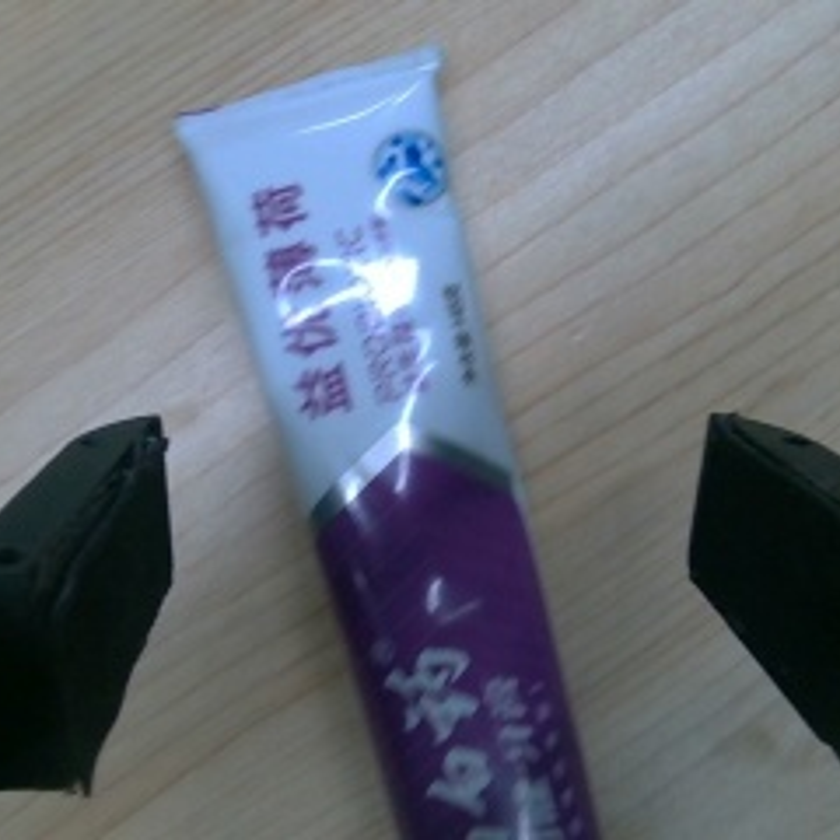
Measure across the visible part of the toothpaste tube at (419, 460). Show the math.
True span: about 3.5 cm
Edges: (298, 486), (507, 443)
Span in the image = sqrt((507 - 298)^2 + (486 - 443)^2) = 213 px
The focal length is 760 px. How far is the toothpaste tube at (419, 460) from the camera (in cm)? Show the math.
Depth = focal length * true span / span in the image = 760 * 3.5 / 213 = 12.5 cm
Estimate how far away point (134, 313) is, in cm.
13.9
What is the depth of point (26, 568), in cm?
6.4
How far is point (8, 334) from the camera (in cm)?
14.1
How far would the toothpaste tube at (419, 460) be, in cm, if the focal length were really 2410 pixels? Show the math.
Depth = focal length * true span / span in the image = 2410 * 3.5 / 213 = 39.6 cm
